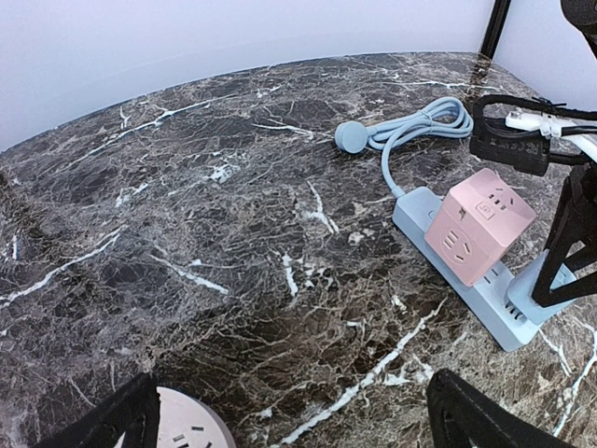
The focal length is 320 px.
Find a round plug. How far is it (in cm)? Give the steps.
Pixel: (352, 137)
Edge pixels: (334, 137), (367, 137)
Apparent size = 367 - 334 = 33 px
Actual size: about 3.8 cm
Depth = focal length * actual size / apparent size = 320 * 3.8 / 33 = 36.8 cm
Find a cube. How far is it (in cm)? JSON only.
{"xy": [479, 233], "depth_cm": 19.5}
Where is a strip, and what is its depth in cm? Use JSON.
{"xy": [409, 211], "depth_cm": 27.2}
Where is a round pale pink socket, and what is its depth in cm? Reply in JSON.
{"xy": [181, 425], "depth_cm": 16.5}
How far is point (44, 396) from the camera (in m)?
0.187
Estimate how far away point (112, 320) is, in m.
0.235
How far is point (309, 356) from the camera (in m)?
0.224
